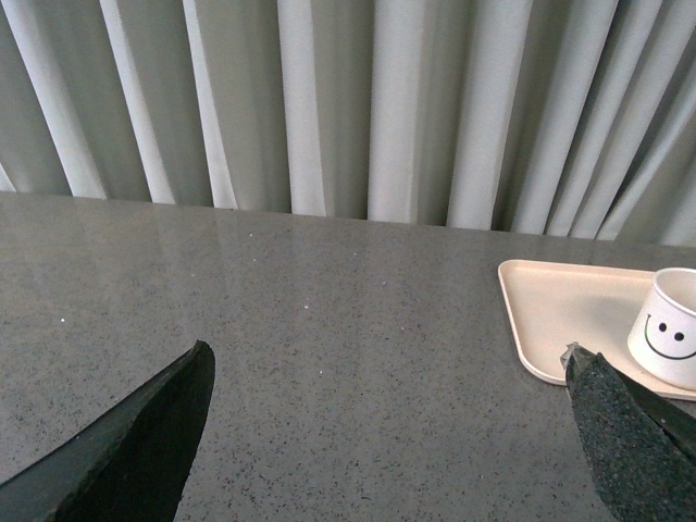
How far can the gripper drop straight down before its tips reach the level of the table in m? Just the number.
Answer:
0.233
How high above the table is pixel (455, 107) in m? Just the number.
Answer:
0.181
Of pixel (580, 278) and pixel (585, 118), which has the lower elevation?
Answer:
pixel (580, 278)
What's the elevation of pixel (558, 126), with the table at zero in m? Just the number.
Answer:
0.171
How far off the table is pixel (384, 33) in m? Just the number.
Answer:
0.274
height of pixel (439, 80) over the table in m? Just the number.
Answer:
0.217
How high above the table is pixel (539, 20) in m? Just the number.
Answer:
0.293
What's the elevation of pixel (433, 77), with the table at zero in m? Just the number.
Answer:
0.221
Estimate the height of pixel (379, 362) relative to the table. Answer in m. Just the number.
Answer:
0.000
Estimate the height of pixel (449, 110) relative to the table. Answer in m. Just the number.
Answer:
0.176
